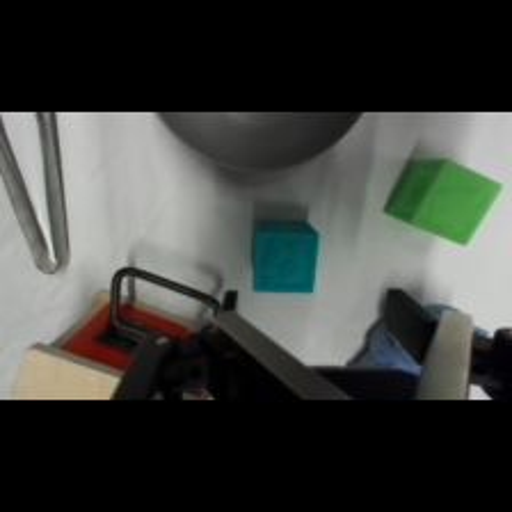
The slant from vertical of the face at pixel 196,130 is 27 deg.
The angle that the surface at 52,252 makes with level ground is 7 deg.
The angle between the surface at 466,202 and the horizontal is 1 deg.
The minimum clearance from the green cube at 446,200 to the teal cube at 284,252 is 75 mm.
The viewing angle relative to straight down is 17 deg.
